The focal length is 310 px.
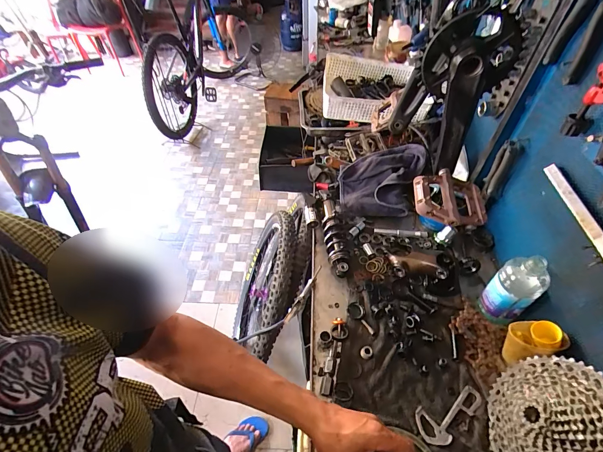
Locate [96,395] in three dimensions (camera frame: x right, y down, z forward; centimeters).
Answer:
(-15.7, 13.0, 23.8)

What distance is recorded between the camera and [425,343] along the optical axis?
593 millimetres

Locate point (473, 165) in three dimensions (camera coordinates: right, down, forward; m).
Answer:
(0.448, -0.158, 0.809)

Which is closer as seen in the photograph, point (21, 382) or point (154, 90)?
point (21, 382)

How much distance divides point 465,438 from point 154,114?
8.407 feet

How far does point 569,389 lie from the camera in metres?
0.43

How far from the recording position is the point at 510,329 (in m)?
0.55

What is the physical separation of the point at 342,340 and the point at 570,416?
33.5 centimetres

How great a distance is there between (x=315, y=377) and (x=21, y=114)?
1449 mm

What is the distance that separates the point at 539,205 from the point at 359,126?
0.55 m

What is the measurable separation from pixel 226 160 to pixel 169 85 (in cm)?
65.6

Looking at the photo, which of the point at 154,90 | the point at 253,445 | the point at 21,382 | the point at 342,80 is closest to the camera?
the point at 21,382

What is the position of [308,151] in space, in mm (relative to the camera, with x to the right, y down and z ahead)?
(32, -321, 1335)

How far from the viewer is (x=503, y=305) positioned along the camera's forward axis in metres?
0.59

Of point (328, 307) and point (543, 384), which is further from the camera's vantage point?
point (328, 307)

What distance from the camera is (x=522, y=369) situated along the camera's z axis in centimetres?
51.1

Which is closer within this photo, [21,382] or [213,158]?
[21,382]

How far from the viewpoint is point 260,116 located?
2799 mm

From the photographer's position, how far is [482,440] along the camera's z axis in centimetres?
49.8

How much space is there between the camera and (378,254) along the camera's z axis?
2.406 ft

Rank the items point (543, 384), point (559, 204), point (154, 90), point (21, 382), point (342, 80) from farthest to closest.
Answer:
1. point (154, 90)
2. point (342, 80)
3. point (559, 204)
4. point (543, 384)
5. point (21, 382)

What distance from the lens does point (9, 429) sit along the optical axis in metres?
0.17

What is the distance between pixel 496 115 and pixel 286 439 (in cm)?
127.6
